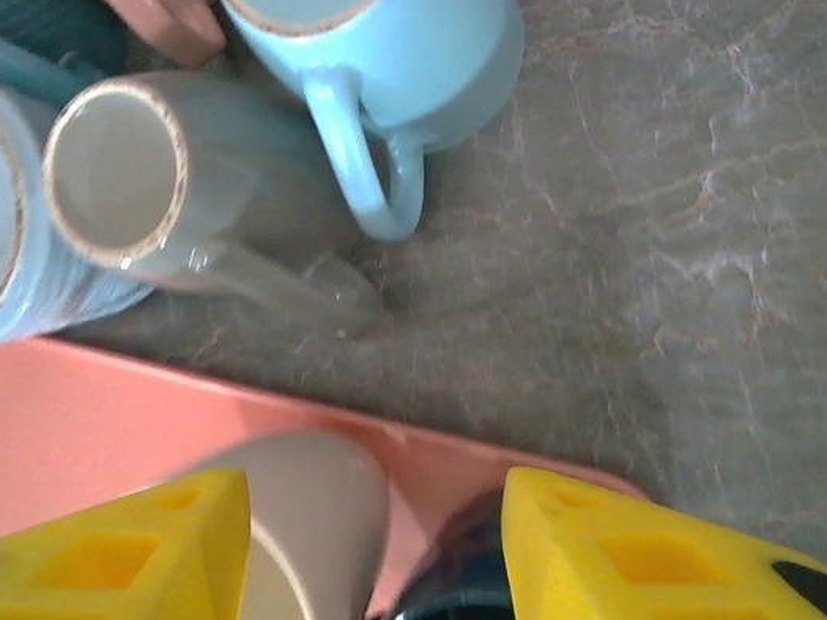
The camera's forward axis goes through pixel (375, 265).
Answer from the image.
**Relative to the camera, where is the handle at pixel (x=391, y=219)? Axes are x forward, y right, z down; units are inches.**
(8.1, 0.2, -0.6)

